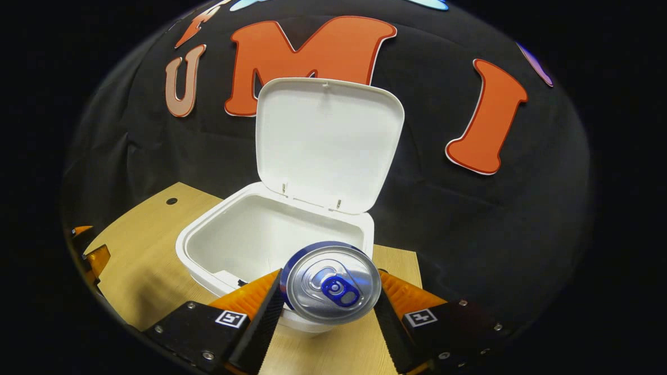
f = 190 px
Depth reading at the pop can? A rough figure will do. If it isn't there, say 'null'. Roughly 92 millimetres.
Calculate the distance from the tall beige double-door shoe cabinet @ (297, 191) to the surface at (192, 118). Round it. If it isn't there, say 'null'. null
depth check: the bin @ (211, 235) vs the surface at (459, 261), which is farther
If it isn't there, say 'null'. The surface at (459, 261).
